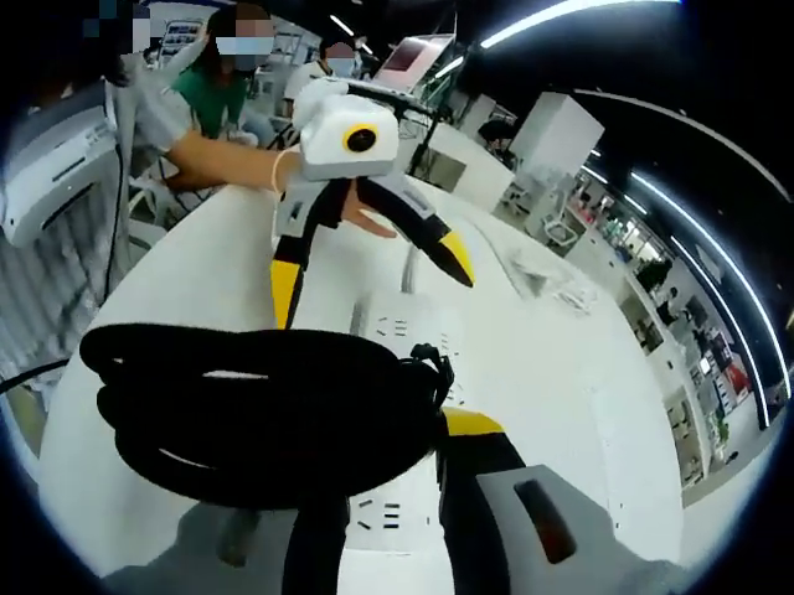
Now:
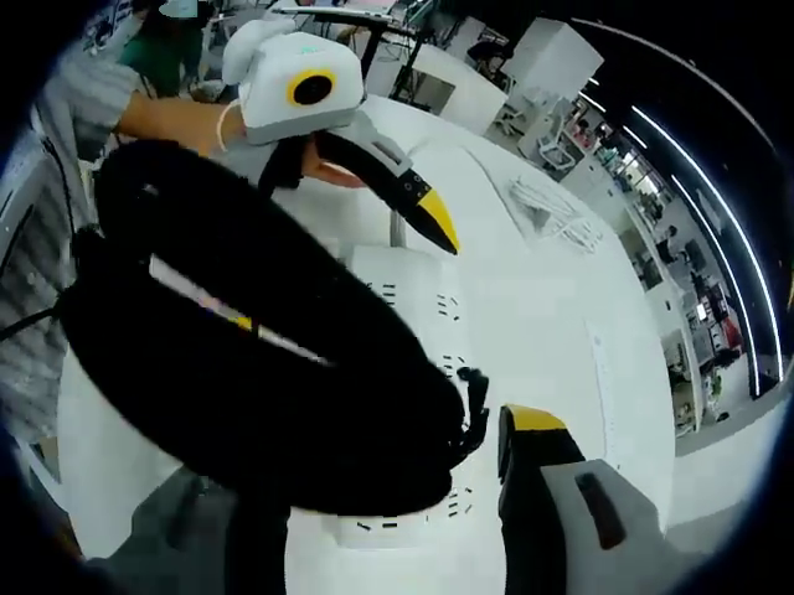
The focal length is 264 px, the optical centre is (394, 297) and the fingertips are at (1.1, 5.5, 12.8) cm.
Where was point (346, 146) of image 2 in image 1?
[382, 193]
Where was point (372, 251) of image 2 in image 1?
[388, 293]
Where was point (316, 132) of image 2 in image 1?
[360, 178]
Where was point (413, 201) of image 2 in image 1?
[436, 238]
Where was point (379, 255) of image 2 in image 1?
[393, 298]
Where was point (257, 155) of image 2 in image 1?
[310, 189]
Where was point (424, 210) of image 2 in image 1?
[445, 246]
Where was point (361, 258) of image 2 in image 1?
[378, 298]
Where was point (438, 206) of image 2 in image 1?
[457, 244]
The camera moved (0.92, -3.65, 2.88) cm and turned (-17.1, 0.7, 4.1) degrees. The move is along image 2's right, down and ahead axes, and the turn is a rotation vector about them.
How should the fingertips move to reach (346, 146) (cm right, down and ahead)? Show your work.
Same point in image 1: (382, 193)
Lens distortion: too large to triangulate
Depth by eye ≈ 15.4 cm
Right of the camera ≈ -3.2 cm
Down from the camera ≈ -10.1 cm
From the fingertips = (right, down, depth) - fingertips = (-3.2, -10.1, 15.4) - (1.1, 5.5, 12.8) = (-4.3, -15.6, 2.6) cm
Between the fingers? no
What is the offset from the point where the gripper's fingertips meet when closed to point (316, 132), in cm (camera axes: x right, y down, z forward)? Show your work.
Same point in image 1: (360, 178)
Lens distortion: too large to triangulate
Depth by eye ≈ 15.0 cm
Right of the camera ≈ -5.3 cm
Down from the camera ≈ -11.4 cm
From the fingertips = (right, down, depth) - fingertips = (-5.3, -11.4, 15.0) - (1.1, 5.5, 12.8) = (-6.4, -16.9, 2.2) cm
Between the fingers? no
